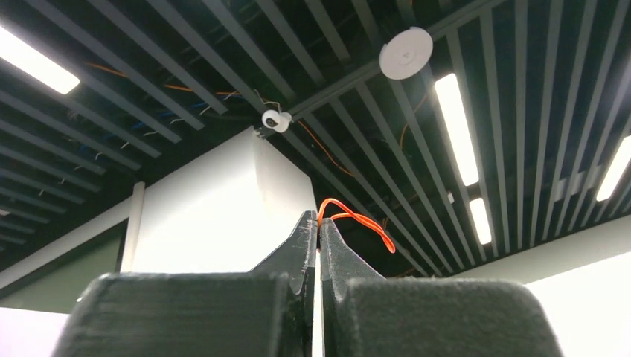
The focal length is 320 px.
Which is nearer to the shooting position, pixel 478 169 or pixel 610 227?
pixel 478 169

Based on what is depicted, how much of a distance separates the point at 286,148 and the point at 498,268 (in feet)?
10.930

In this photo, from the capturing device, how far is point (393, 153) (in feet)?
6.845

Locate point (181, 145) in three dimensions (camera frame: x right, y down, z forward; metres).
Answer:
(-0.733, -0.192, 1.686)

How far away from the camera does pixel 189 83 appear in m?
1.340

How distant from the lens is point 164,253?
1.421m

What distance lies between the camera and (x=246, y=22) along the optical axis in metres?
1.242

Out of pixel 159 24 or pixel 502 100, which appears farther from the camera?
pixel 502 100

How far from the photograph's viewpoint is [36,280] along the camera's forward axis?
1.844 meters

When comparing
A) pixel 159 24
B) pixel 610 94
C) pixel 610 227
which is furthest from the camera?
pixel 610 227

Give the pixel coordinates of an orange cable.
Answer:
[359,218]

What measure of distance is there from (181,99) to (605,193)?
3676 millimetres

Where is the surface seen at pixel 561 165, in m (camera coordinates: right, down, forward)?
(1.878, -0.128, 2.484)

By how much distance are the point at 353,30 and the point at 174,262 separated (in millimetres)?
1252

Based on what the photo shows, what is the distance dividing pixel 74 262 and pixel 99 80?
108.3 cm

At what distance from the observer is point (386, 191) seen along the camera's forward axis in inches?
97.49

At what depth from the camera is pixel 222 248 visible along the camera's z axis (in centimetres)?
127.3

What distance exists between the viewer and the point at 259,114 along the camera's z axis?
1.570m
